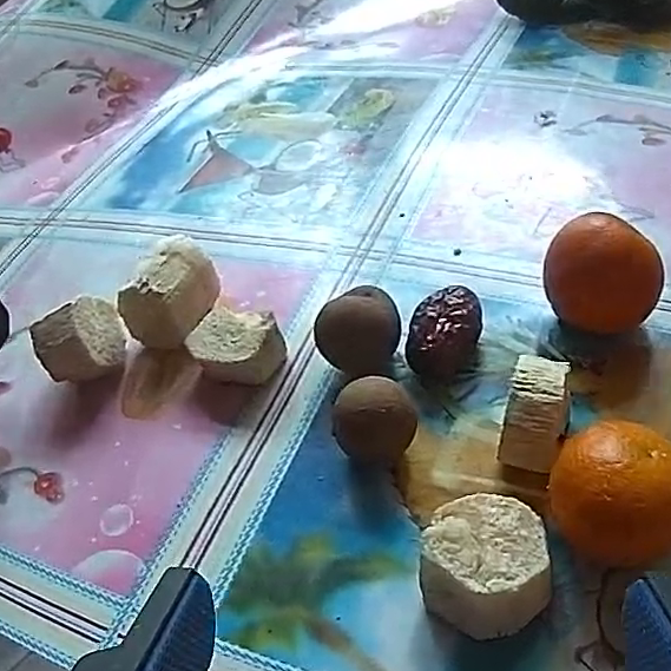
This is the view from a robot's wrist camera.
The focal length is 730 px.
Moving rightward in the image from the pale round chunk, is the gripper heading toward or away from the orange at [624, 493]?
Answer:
toward
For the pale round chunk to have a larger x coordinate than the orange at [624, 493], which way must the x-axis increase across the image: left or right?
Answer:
left
